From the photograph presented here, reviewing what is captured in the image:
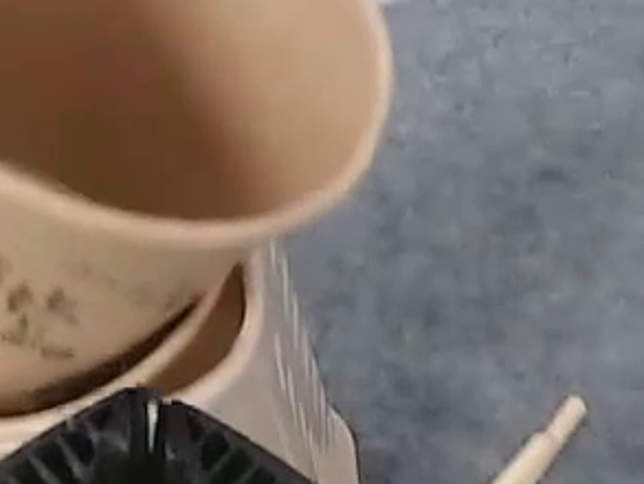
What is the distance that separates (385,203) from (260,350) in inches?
8.65

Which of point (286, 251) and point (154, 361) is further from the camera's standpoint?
point (286, 251)

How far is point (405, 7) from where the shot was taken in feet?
1.469

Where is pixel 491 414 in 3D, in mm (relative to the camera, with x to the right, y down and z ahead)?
(53, 55, 321)

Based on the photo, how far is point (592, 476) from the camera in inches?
11.96

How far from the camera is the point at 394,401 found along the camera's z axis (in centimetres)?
32.9

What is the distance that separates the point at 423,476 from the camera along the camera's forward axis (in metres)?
0.312

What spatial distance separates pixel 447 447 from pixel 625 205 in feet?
0.368

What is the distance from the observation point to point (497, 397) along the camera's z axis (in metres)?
0.324

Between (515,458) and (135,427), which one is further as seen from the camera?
(515,458)

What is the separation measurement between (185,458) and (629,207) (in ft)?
0.911

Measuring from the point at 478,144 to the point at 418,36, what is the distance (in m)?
0.069

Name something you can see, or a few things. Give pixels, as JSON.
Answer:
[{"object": "paper cup", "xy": [91, 89]}]

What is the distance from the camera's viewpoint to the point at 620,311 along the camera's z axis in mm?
337

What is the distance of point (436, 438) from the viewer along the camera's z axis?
1.046 feet

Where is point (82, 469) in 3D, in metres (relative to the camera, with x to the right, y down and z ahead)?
(-0.028, 0.026, 0.112)

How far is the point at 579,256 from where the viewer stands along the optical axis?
35.2 centimetres

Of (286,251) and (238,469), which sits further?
(286,251)
